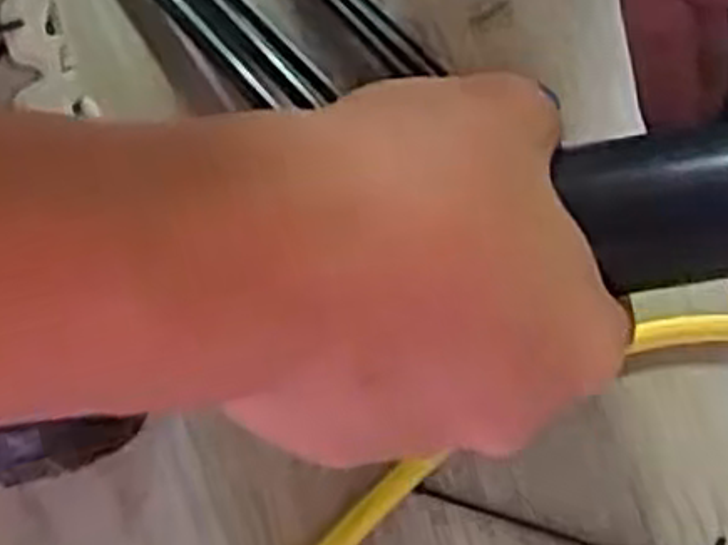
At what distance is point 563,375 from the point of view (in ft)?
0.871

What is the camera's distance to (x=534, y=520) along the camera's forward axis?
41.4 centimetres

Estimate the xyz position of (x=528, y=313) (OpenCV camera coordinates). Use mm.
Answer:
(35, 9, 255)

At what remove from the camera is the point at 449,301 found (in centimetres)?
24.3

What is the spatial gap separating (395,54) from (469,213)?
0.759 feet

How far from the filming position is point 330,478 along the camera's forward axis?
0.420 metres

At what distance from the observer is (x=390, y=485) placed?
0.408 m

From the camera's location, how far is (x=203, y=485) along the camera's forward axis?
1.400 feet

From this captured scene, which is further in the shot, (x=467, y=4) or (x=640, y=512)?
(x=467, y=4)

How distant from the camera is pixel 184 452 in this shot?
0.431 m

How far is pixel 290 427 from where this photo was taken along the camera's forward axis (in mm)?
271

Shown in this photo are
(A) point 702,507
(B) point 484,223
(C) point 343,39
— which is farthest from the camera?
(C) point 343,39

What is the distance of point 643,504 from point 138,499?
6.84 inches

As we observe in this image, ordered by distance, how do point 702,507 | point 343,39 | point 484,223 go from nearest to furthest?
point 484,223 < point 702,507 < point 343,39

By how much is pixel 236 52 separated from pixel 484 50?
0.313 feet

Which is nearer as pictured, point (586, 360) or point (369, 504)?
point (586, 360)

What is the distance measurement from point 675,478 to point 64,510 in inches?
8.21

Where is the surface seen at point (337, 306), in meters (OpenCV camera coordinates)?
(-0.005, 0.006, 0.228)

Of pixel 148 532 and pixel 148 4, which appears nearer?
pixel 148 532

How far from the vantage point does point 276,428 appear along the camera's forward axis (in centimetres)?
27.5

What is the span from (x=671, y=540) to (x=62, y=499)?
20.8 centimetres

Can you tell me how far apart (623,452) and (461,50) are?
0.540ft

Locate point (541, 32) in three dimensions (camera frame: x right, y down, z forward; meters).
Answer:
(0.068, -0.092, 0.464)
